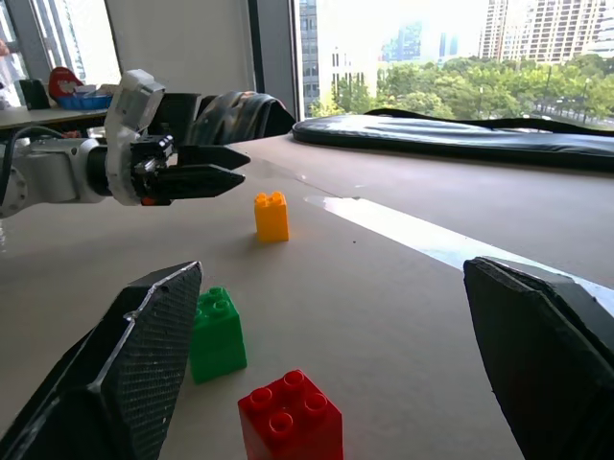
Prompt: The point at (297, 150) and the red cube located at (290, 418): which of them is farther from the lens? Answer in JSON.
Response: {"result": "point at (297, 150)"}

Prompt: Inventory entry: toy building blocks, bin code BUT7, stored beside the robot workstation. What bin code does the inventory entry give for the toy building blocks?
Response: Bin code BUT7

Prompt: I'd like the distance from the camera to the point at (531, 290). (in centimeters) Answer in JSON.
Response: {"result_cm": 7.3}

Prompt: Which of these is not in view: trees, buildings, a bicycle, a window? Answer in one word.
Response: Bicycle

Prompt: What's the depth to the point at (543, 339)? (in centimeters) Answer in JSON.
Response: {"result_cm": 6.7}

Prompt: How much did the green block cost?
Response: I can't tell the green block's price from a photo.

Prompt: What is the direct line distance between the point at (338, 368) and the red cube located at (290, 418)? (in centimeters) Answer in JSON.
Response: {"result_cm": 7.6}

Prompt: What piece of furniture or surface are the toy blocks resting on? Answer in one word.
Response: Table

